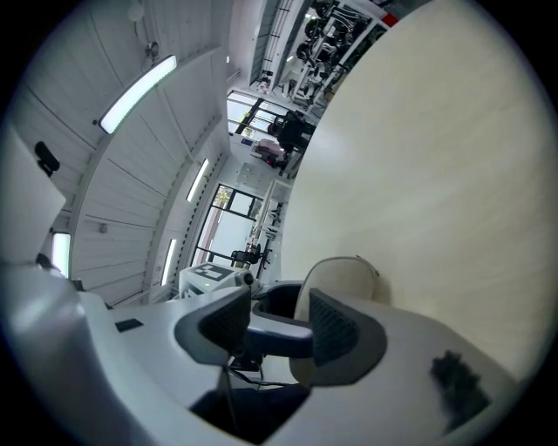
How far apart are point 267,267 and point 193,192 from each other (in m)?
2.976

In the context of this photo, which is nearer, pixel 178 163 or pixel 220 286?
pixel 220 286

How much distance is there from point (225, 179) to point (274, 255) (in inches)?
134.02

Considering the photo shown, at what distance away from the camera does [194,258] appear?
426.9cm

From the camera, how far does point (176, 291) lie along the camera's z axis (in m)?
3.523

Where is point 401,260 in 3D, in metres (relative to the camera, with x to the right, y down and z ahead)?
(0.128, 0.040, 0.108)

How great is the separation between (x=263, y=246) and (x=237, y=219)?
5.083 feet

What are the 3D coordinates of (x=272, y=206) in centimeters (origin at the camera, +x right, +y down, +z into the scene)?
(-33.2, -63.8, 479.7)

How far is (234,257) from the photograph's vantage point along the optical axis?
3843mm

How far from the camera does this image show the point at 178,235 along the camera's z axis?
3435mm

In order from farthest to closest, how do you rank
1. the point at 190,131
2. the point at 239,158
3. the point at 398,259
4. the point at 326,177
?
the point at 239,158 > the point at 190,131 > the point at 326,177 > the point at 398,259

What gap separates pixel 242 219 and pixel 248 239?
807mm

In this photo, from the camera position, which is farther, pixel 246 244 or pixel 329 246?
pixel 246 244

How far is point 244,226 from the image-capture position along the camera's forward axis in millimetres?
4944

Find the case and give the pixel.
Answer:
(342,278)

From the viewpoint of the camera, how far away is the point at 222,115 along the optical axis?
288.2 centimetres

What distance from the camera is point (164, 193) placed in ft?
7.242

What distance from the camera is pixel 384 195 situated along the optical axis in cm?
15.3
